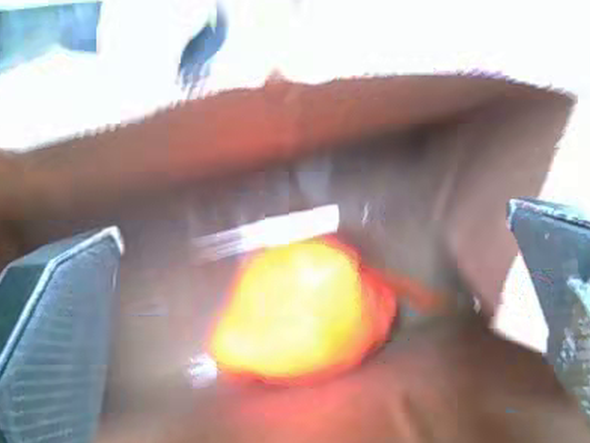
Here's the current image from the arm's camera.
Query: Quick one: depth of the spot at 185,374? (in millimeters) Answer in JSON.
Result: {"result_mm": 231}
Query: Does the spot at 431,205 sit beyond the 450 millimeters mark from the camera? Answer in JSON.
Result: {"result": false}
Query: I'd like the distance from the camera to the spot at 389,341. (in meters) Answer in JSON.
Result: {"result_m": 0.228}
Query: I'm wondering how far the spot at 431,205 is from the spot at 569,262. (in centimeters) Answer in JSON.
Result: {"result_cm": 13.9}
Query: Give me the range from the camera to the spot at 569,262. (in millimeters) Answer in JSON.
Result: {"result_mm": 88}
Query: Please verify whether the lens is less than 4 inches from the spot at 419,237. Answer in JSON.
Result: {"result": false}
